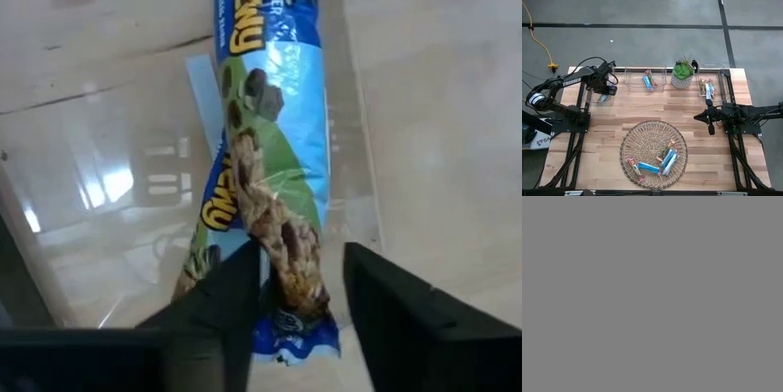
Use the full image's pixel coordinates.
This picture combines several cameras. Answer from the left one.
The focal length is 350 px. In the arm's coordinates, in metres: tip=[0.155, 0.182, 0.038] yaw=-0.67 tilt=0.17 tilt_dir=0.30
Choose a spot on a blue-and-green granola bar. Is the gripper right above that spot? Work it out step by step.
Blue-and-green granola bar: pixel (268, 163)
Where the gripper would land: (308, 260)
Gap right in the picture ≈ -0.013 m
Gap up in the picture ≈ 0.031 m
Picture right, in the arm's axes = (cos(yaw), sin(yaw)) = (cos(-0.67), sin(-0.67)) = (0.784, -0.621)
Picture up, in the arm's axes = (-sin(yaw), cos(yaw)) = (0.621, 0.784)
Move = gap right × picture right + gap up × picture up = -0.013 × (0.784, -0.621) + 0.031 × (0.621, 0.784) = (0.009, 0.032) m
Goal = tip + move = (0.155, 0.182) + (0.009, 0.032) = (0.164, 0.214) m
Length of the move = √(0.009² + 0.032²) = 0.033 m
Lined up (within 0.02 m)? 0.033 ≥ 0.02, so no
